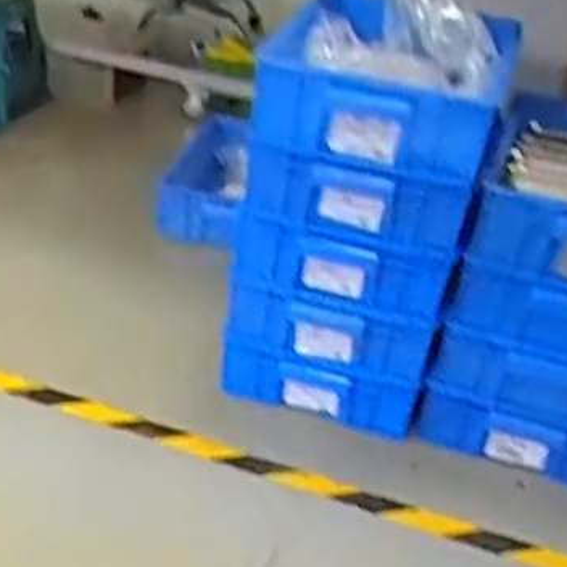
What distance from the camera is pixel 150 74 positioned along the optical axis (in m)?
2.16

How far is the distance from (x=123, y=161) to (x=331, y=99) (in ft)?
3.85

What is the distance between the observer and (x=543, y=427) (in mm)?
1287

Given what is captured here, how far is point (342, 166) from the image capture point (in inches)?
45.43

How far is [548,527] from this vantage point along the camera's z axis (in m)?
1.33

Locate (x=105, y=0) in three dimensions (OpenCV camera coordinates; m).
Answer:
(-0.450, -0.710, 2.404)

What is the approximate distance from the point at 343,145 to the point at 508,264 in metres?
0.25

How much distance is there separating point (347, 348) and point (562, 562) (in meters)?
0.39

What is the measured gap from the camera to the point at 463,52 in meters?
1.18

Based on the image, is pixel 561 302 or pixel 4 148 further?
pixel 4 148

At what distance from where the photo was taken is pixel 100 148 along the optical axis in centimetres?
221.5

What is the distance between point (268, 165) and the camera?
119.0cm

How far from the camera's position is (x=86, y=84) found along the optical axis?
7.285ft

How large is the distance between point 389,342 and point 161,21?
155.8 centimetres

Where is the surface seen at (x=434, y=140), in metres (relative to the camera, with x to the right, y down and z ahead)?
(0.171, -0.162, 1.110)

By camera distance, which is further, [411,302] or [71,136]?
[71,136]

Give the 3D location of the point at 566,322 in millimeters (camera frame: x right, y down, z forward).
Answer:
(350, 50, 1197)

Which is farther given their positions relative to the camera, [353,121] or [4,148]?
[4,148]

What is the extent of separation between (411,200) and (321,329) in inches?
9.35

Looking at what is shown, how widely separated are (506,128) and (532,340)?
0.29 m

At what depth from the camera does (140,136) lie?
217.8cm

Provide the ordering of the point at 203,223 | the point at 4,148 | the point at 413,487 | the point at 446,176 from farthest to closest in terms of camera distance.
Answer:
the point at 4,148, the point at 203,223, the point at 413,487, the point at 446,176

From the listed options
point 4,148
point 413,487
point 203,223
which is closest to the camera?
point 413,487
